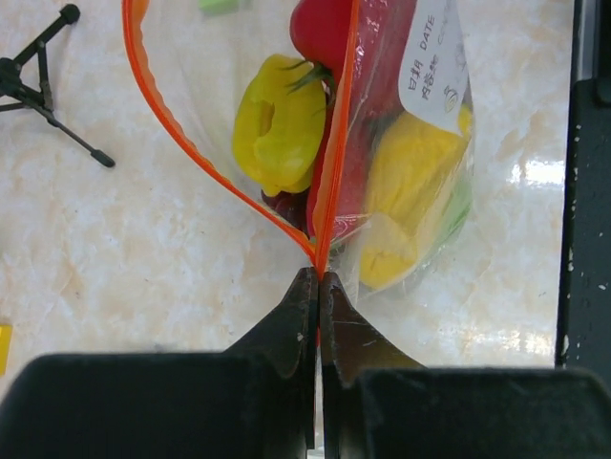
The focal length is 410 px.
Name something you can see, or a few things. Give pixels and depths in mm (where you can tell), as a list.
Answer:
- yellow pepper (279, 124): 234 mm
- orange-red zipper (192, 158)

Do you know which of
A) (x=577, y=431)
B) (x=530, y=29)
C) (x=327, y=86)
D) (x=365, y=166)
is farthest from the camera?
(x=530, y=29)

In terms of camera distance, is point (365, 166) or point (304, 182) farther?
point (304, 182)

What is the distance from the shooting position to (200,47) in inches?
16.67

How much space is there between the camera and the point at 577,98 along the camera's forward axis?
322mm

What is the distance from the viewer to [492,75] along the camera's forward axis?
343 mm

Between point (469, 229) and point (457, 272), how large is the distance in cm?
3.6

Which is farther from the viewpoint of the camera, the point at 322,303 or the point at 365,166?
the point at 365,166

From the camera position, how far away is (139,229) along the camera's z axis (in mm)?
414

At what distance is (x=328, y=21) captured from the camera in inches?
8.03

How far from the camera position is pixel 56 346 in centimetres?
42.1

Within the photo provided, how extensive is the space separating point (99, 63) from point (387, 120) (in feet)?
1.363

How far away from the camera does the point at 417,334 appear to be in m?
0.332

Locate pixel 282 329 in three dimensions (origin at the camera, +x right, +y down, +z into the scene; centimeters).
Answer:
(-0.5, 2.2, 9.1)

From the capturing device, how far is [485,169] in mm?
334

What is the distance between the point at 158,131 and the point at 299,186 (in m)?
0.244

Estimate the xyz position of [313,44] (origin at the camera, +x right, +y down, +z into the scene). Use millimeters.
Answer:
(4, -96, 213)

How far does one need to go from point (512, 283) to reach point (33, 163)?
1.632 ft
